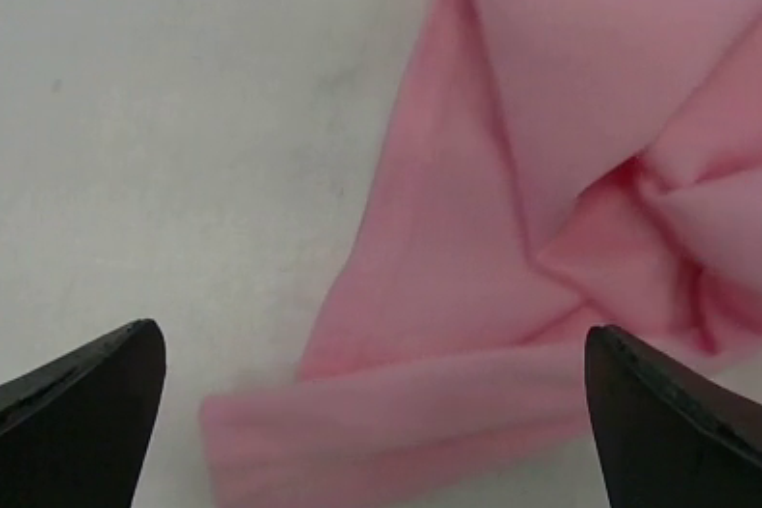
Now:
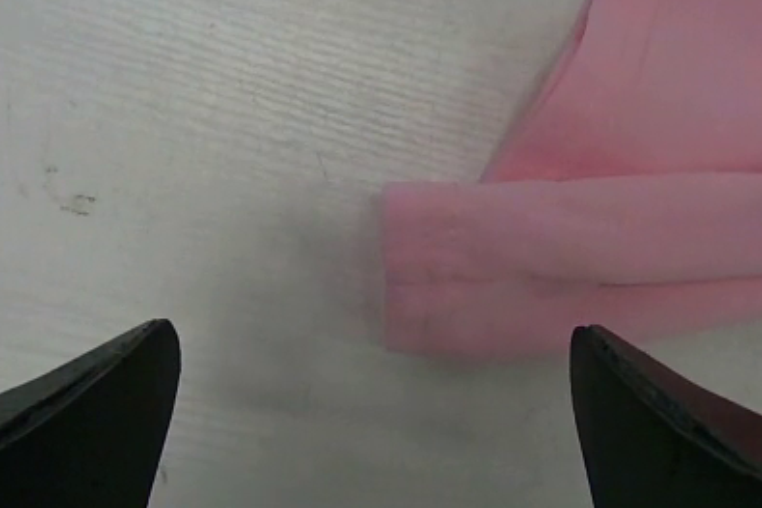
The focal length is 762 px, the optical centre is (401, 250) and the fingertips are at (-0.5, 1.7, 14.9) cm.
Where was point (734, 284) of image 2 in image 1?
[495, 435]
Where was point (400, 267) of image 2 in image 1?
[224, 461]
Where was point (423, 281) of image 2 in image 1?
[245, 469]
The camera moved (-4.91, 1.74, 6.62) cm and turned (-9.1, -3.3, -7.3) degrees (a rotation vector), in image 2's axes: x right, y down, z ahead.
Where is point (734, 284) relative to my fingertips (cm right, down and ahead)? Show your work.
Same point in image 1: (495, 435)
Lens distortion: small
Corrected for the turn = (495, 435) rotated by (9.1, 3.3, 7.3) degrees = (520, 325)
Disparity in x = 520 - 734 = -214 px
Pixels from centre = 520 - 401 = 119 px
Depth = (focal length * move right - pixels from centre * move ahead) / disparity = (762 * (-4.91) - 119 * 6.62) / (-214) = (-3741.42 - 787.78) / (-214) = -4529.2 / (-214) = 21.2 cm
Right of the camera = (x - centre x) * depth / focal length = (734 - 401) * 21.2 / 762 = 9.3 cm
Down from the camera = (y - centre y) * depth / focal length = (284 - 250) * 21.2 / 762 = 0.9 cm
Offset = (right, down, depth) - fingertips = (9.3, 0.9, 21.2) - (-0.5, 1.7, 14.9) = (9.8, -0.8, 6.3) cm
Between the fingers? no
